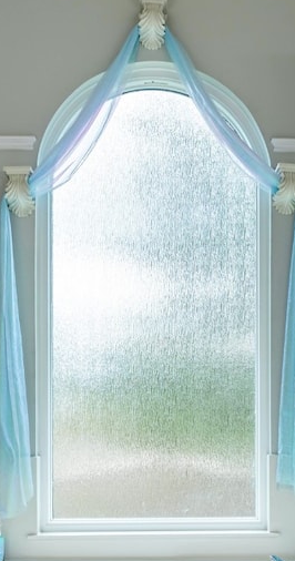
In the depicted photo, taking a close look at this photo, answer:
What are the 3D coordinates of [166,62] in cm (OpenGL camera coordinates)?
(8, 90, -341)

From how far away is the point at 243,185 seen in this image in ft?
11.3

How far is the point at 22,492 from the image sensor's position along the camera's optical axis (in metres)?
3.02

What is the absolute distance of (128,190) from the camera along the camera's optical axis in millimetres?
3435

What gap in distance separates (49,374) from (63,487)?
1.65 ft

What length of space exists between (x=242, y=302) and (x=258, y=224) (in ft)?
1.14

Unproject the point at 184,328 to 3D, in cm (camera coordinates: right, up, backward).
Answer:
(17, -22, -332)

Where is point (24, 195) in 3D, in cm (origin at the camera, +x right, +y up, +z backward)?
(-52, 34, -327)

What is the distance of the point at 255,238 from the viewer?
3395 mm

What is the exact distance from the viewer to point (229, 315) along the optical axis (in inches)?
131

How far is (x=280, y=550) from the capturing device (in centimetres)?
306

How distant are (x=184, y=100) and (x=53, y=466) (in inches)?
67.7

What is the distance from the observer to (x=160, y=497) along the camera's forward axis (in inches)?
126

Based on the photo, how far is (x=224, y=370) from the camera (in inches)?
129

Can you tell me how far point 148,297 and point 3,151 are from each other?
870 millimetres

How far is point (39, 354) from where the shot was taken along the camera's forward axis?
323 centimetres

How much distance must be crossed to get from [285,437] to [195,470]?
42 cm

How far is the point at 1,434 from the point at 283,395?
1.21 metres
